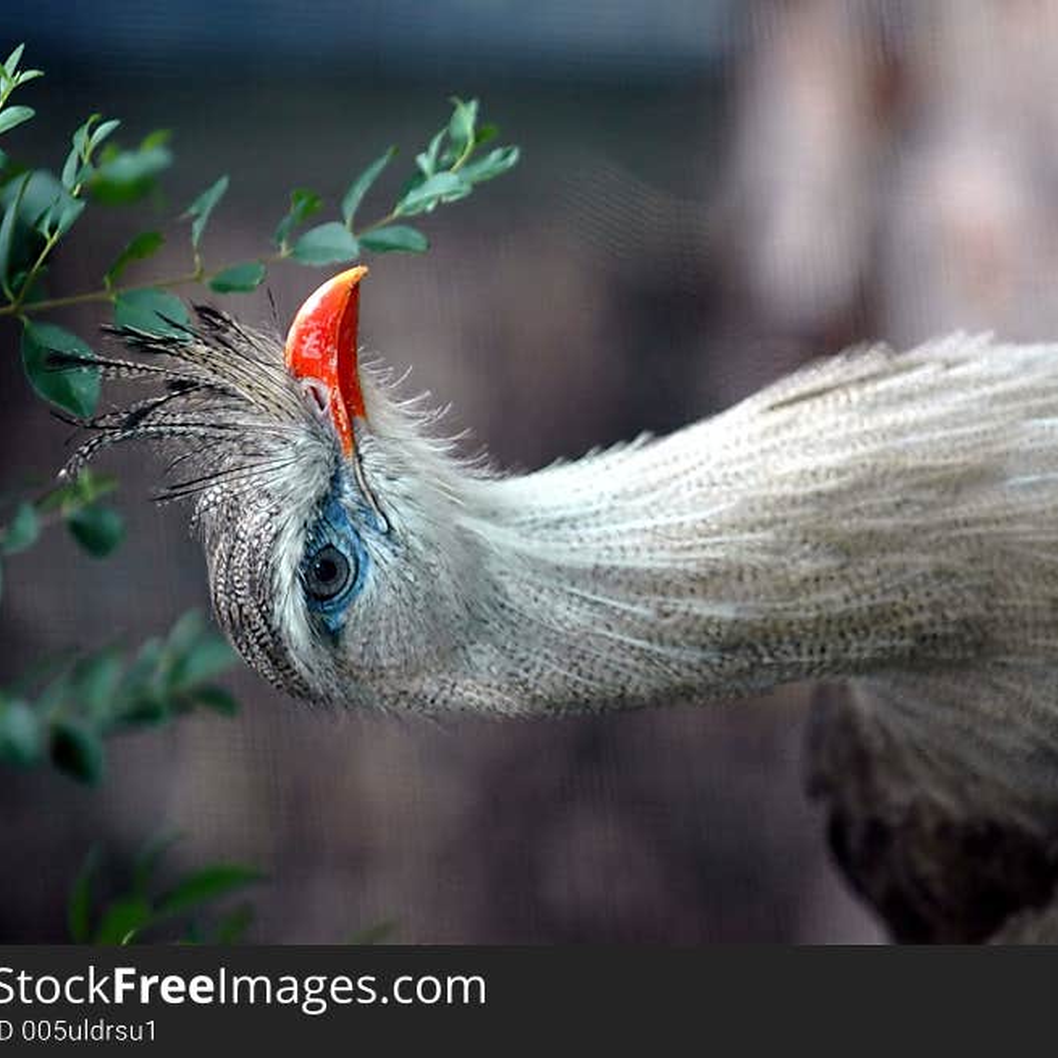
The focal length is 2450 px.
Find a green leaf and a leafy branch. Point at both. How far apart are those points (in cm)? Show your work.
Green leaf: at (8, 235), depth ≈ 50.0 cm
Leafy branch: at (159, 902), depth ≈ 59.9 cm
Offset across the image ≈ 15.2 cm
Depth offset = 59.9 - 50.0 = 9.9 cm
Straight-line distance = √(offset across the image² + depth offset²) = √(15.2² + 9.9²) = 18.1 cm
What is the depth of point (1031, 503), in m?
0.62
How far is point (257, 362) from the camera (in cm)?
57.3
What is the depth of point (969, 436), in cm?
61.5
